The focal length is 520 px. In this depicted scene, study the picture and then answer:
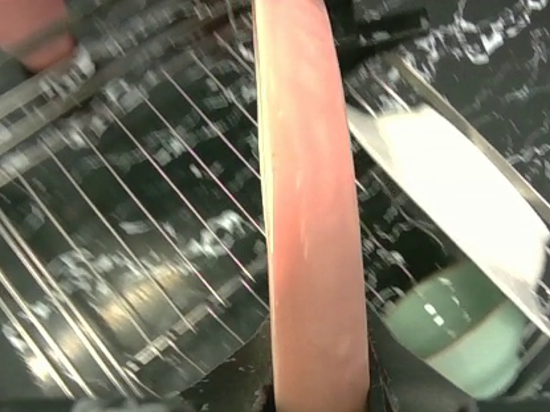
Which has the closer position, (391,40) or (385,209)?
(391,40)

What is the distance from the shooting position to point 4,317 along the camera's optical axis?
0.429m

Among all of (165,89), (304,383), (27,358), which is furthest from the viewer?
(165,89)

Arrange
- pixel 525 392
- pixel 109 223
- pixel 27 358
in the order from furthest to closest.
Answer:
pixel 109 223, pixel 27 358, pixel 525 392

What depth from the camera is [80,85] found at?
20.00 inches

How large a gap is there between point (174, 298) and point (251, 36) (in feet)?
0.876

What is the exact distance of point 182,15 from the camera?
21.14 inches

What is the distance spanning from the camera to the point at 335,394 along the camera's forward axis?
77 mm

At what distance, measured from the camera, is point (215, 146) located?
483 millimetres

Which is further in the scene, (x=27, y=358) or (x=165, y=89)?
(x=165, y=89)

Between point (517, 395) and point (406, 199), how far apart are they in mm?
190

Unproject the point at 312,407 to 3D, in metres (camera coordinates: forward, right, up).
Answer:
(0.077, 0.006, -0.031)

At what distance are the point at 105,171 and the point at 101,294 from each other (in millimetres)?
110

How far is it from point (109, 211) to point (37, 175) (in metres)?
0.072

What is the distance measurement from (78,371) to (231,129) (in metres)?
0.241

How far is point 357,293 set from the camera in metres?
0.081

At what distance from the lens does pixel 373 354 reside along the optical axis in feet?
0.317

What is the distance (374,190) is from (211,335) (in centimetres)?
19.0

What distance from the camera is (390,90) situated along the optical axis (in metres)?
0.503

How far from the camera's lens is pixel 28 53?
1.586ft

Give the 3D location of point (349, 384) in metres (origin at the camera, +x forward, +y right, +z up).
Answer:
(0.078, 0.011, -0.028)

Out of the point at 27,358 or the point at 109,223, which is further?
the point at 109,223

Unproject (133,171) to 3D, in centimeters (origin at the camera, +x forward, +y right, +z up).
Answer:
(47.5, -12.3, 2.9)
